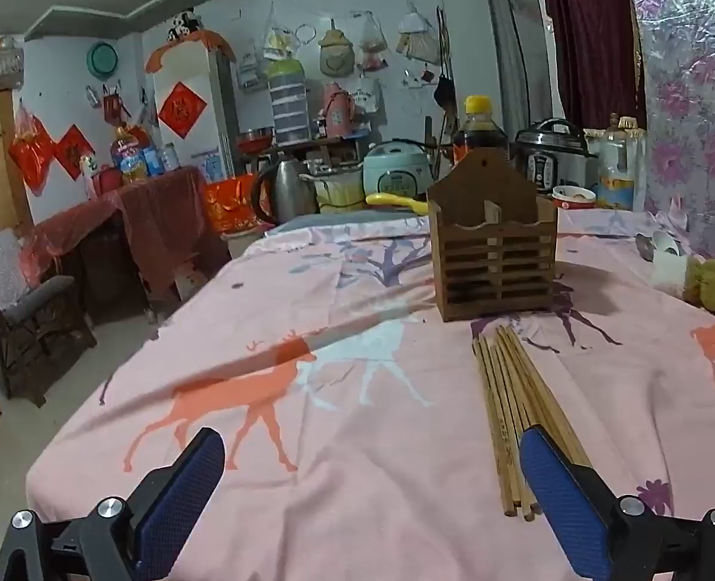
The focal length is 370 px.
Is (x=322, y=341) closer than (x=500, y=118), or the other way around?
(x=322, y=341)

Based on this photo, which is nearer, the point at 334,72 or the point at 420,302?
the point at 420,302

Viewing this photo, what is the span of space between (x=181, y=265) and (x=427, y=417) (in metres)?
2.011

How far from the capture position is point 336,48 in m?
2.195

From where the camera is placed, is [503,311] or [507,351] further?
[503,311]

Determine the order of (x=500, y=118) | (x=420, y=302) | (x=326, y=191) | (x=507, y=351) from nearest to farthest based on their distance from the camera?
(x=507, y=351) → (x=420, y=302) → (x=326, y=191) → (x=500, y=118)

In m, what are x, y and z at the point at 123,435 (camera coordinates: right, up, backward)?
(-0.243, -0.141, -0.296)

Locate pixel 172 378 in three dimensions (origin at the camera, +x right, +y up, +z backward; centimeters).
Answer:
(-21.6, -9.7, -37.6)

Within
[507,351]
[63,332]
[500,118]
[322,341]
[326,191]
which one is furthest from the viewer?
[500,118]

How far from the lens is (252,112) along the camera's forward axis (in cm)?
248.0

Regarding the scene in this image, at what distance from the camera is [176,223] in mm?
1863

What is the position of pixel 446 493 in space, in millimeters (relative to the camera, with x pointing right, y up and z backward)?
(60, -138, -216)

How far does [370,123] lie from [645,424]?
2.535 metres

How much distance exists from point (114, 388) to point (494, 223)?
496 mm

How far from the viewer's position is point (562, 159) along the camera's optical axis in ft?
3.056

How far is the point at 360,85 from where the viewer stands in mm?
2277

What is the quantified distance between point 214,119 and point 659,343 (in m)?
2.664

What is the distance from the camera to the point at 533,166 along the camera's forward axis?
38.20 inches

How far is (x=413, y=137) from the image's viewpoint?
247.4cm

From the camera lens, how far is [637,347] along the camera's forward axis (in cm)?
30.9

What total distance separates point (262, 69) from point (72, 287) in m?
1.971

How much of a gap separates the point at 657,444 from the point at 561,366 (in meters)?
0.131

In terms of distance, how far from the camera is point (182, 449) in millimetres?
279
